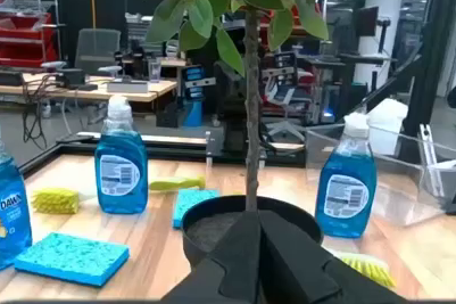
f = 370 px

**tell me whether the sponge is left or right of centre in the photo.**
left

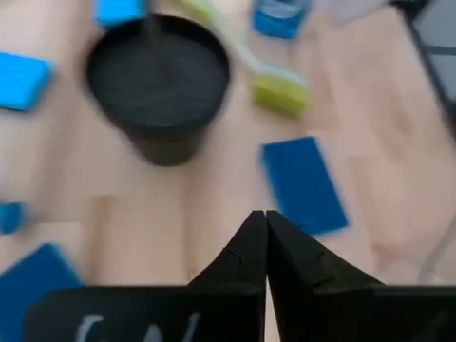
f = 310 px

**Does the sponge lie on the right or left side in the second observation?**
left

